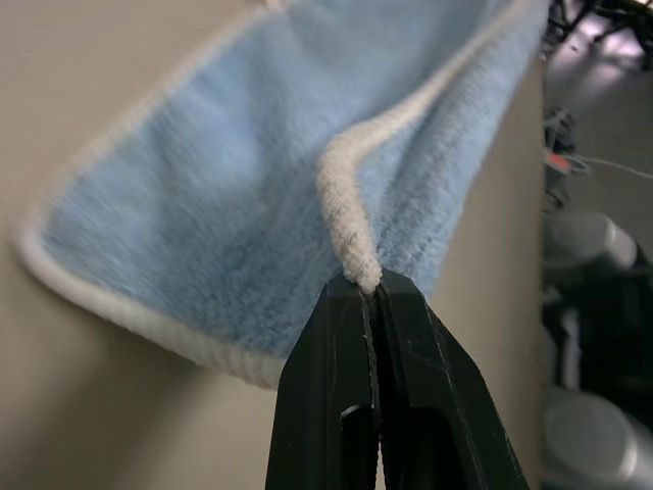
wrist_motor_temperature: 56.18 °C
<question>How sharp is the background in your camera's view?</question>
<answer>Soft and blurry</answer>
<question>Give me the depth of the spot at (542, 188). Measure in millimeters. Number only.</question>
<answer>277</answer>
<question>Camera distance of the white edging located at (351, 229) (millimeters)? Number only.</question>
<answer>93</answer>
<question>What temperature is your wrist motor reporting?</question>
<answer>56.18 °C</answer>
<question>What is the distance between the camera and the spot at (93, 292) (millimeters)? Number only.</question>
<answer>136</answer>
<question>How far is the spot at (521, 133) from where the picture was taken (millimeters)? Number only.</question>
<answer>295</answer>
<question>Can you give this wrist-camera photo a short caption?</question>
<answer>Gripper lifting a blue cloth by its edge</answer>
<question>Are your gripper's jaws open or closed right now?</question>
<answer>They are closed, pinching the edge of the cloth.</answer>
